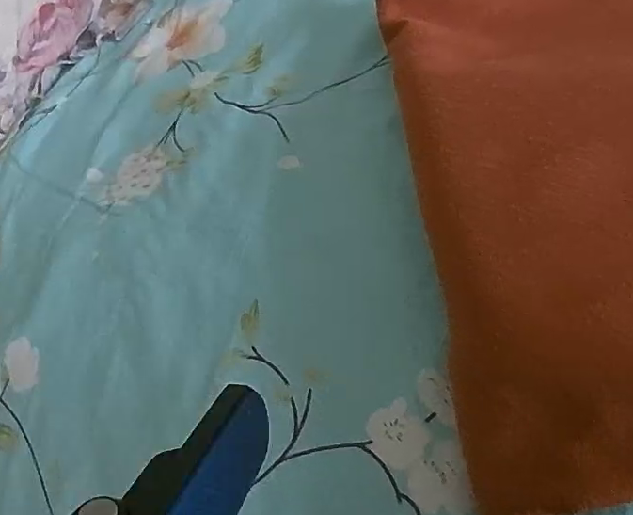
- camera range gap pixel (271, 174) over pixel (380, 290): 0.069 m.
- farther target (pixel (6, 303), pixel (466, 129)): Pixel (6, 303).
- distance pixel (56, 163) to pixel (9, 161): 0.063 m.
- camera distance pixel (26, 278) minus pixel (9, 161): -0.087 m.
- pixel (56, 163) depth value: 0.397 m.
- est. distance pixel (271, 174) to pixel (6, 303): 0.186 m.
